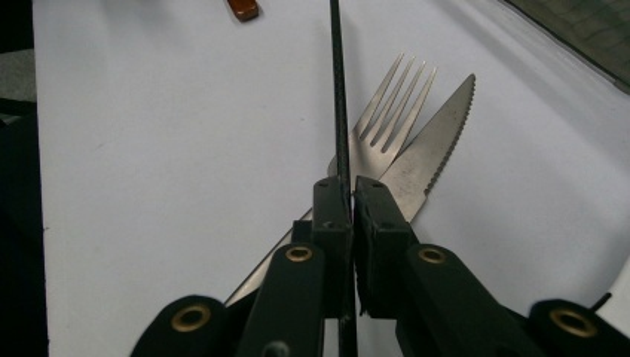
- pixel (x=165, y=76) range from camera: 187 mm
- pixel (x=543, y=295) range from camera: 109 mm
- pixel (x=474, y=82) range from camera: 155 mm
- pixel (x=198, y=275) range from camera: 128 mm
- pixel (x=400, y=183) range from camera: 133 mm
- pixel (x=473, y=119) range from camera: 146 mm
